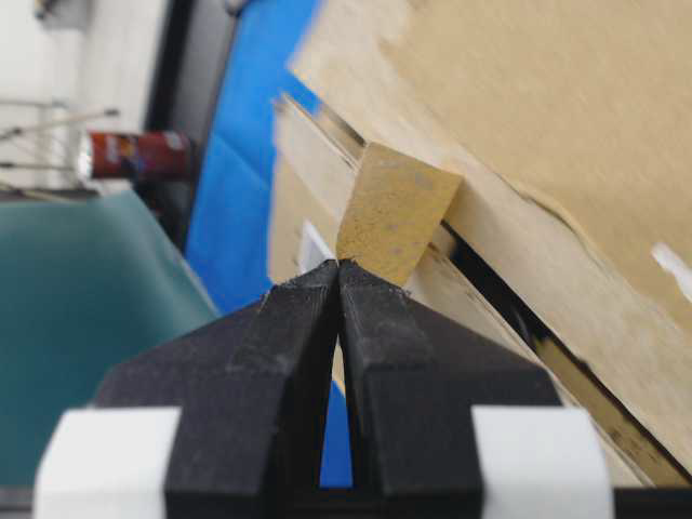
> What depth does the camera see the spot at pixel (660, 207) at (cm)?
15.8 centimetres
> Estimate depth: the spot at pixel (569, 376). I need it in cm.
18.9 centimetres
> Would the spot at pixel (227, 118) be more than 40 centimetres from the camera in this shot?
yes
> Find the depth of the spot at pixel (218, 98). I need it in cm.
60.4 centimetres
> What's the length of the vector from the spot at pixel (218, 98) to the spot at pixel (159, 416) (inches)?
22.1 inches
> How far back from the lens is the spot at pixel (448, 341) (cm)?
8.8 centimetres
